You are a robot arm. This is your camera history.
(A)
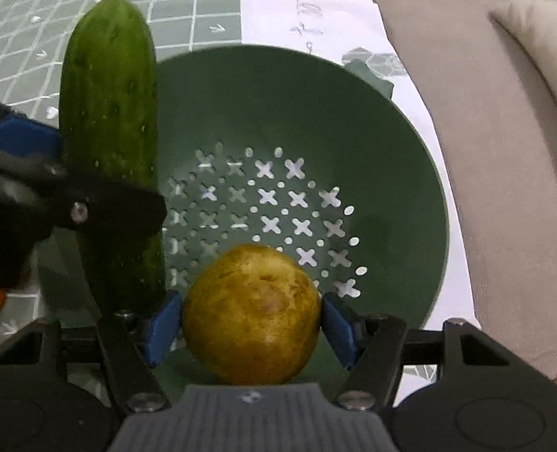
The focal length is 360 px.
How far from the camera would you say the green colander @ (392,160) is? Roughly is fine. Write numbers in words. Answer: eighteen centimetres
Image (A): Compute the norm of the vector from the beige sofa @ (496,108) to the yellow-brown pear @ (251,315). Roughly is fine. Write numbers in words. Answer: thirty-two centimetres
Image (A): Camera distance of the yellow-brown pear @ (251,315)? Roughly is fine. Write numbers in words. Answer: twelve centimetres
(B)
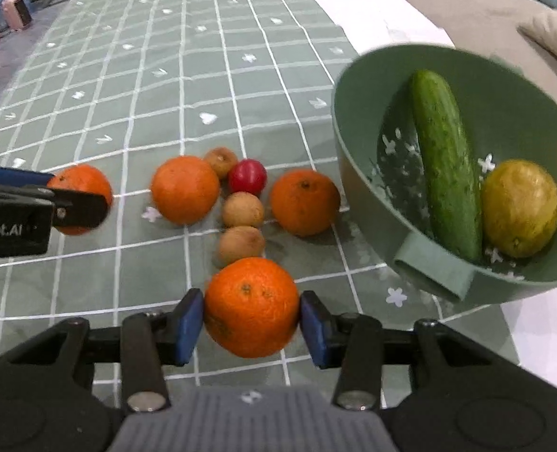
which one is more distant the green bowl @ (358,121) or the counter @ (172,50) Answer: the counter
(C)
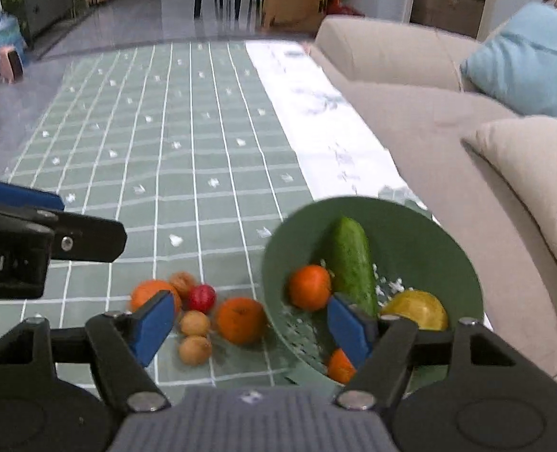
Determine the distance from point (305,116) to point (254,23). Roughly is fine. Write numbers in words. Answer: two hundred forty-three centimetres
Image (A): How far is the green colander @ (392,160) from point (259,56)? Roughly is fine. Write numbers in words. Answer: ten centimetres
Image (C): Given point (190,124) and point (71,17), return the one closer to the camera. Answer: point (190,124)
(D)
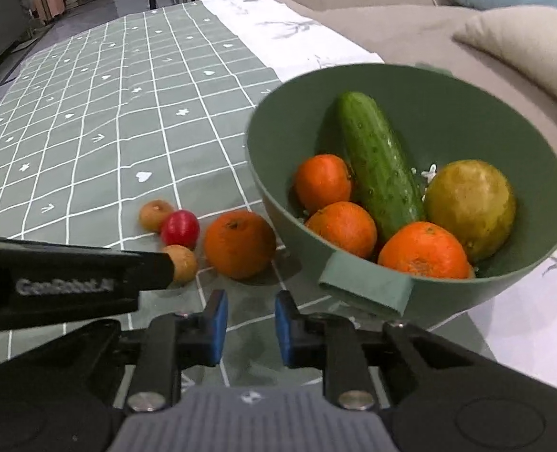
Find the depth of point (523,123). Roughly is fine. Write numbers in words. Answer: twenty centimetres
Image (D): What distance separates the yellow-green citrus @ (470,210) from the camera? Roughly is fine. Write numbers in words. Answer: nineteen centimetres
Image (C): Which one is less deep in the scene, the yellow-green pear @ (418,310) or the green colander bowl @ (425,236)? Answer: the yellow-green pear
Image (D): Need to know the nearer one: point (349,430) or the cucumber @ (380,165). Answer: point (349,430)
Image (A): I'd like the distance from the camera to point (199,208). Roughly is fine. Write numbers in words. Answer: twenty-three centimetres
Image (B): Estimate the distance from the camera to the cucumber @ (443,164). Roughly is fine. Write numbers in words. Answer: twenty-one centimetres
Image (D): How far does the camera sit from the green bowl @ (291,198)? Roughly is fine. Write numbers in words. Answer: twenty-four centimetres
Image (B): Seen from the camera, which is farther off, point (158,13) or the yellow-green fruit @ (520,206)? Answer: point (158,13)
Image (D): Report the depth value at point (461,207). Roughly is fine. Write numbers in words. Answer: nineteen centimetres
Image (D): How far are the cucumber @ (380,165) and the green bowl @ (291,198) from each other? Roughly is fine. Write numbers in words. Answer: six centimetres
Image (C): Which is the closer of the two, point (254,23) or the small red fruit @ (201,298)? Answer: the small red fruit @ (201,298)
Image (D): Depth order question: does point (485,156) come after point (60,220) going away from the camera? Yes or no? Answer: no
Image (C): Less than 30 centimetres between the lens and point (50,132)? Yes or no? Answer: no
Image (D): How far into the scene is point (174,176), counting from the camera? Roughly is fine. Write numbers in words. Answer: twenty-nine centimetres
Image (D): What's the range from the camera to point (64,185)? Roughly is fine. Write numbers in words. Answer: thirty centimetres
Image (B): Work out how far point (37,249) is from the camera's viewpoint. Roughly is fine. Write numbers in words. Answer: ten centimetres
